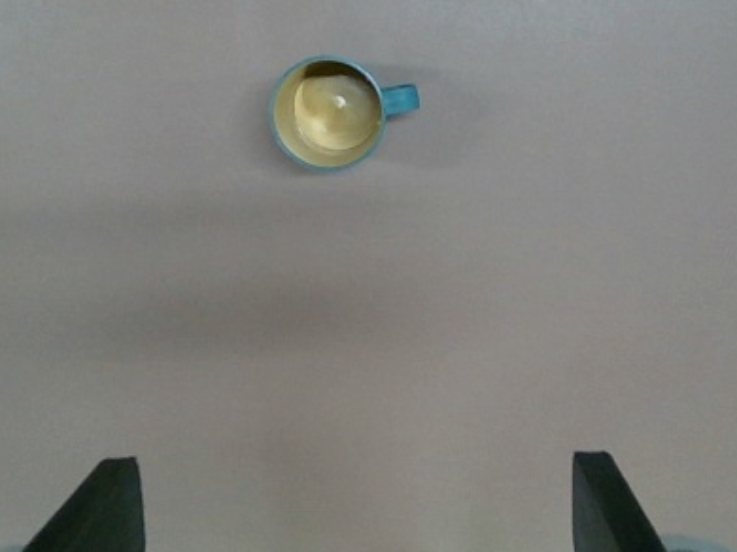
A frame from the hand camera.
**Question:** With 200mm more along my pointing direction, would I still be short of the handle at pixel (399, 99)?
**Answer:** Yes.

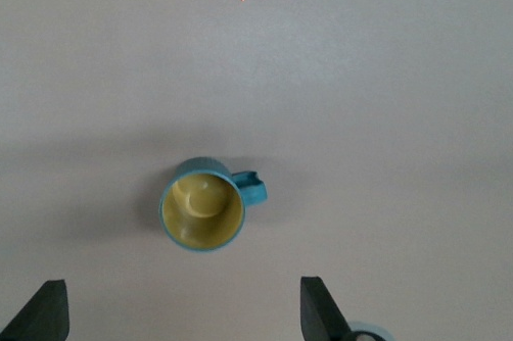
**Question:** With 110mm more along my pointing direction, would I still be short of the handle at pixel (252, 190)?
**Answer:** Yes.

